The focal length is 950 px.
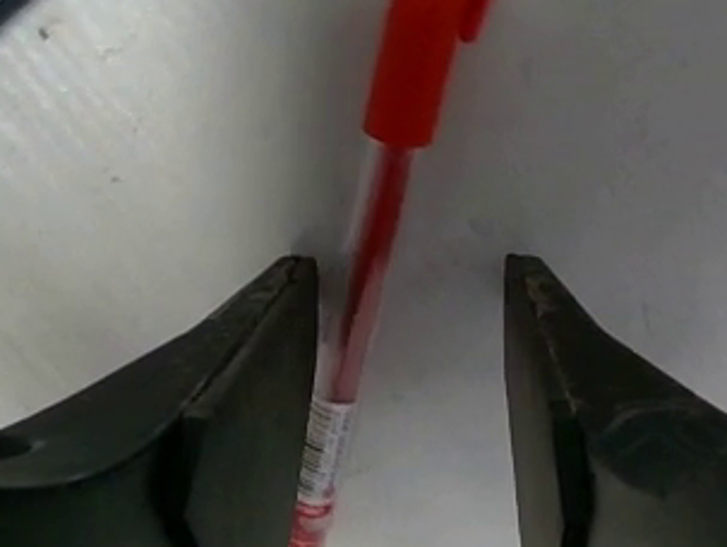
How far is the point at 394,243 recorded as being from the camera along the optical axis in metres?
0.149

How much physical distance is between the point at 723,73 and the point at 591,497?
0.092m

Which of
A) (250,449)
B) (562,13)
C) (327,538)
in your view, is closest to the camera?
(250,449)

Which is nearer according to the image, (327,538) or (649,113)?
(649,113)

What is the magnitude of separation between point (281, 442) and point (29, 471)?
6.1cm

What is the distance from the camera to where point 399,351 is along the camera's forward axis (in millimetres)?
159

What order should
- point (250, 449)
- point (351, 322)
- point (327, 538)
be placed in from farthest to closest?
point (327, 538), point (351, 322), point (250, 449)

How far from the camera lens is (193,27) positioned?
0.435 ft

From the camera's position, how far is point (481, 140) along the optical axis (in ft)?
0.456

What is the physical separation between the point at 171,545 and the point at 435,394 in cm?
8.8

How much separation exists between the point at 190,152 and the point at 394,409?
0.186ft

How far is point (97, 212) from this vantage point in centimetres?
14.9

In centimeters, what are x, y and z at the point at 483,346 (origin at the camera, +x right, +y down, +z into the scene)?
(2.0, 1.2, 15.8)

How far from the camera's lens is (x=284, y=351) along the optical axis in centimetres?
12.6

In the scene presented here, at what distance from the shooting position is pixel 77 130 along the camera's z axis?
14.2cm

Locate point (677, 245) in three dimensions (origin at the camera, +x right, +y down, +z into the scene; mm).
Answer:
(50, -4, 146)

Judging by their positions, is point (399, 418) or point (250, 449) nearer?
point (250, 449)

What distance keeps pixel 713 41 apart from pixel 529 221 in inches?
1.52

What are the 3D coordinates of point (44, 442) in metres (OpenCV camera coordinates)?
(-0.025, 0.013, 0.079)

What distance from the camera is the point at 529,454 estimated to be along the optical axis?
0.108 meters

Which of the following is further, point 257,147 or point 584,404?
point 257,147

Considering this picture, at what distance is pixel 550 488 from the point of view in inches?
3.32

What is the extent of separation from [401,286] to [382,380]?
19 mm
